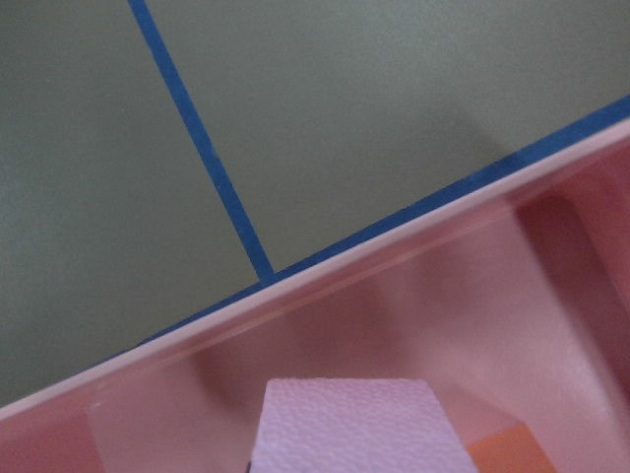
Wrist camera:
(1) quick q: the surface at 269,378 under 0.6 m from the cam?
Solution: yes
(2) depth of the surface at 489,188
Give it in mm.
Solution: 139
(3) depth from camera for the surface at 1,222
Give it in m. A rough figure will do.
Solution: 0.30
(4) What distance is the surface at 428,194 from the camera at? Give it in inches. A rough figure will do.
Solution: 10
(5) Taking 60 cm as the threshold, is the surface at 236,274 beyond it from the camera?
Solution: no
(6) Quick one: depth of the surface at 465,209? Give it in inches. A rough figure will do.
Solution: 6
